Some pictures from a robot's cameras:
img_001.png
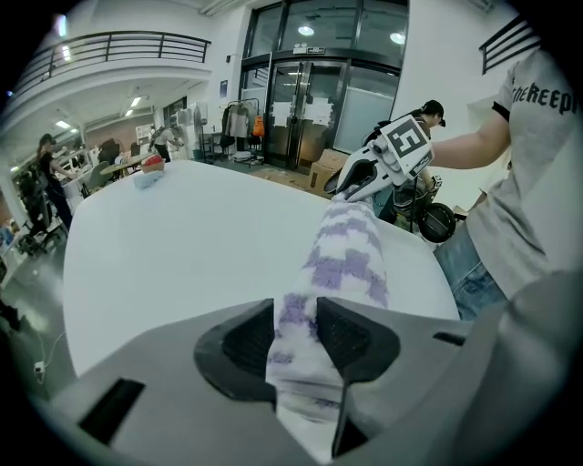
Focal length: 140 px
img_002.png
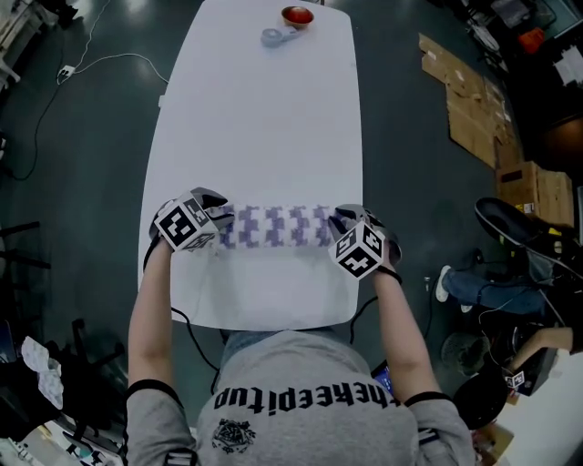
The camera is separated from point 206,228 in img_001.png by 229 mm.
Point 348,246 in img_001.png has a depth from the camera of 145 mm.
